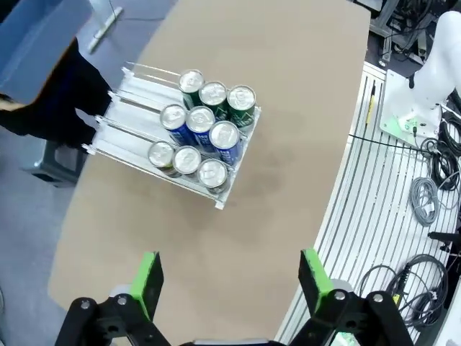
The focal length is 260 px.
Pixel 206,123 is 14.1 cm above the table.
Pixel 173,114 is 13.9 cm above the table.
